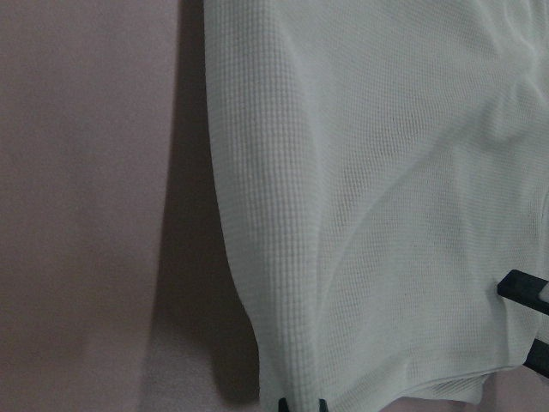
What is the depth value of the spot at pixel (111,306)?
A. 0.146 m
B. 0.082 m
A. 0.146 m
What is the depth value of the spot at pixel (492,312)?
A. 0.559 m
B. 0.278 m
B. 0.278 m
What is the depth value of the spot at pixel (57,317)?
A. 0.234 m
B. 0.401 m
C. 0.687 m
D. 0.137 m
D. 0.137 m
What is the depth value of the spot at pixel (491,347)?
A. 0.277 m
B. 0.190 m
A. 0.277 m
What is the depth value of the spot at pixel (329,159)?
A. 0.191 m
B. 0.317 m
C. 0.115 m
A. 0.191 m
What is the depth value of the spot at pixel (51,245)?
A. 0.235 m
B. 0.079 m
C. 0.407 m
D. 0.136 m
D. 0.136 m
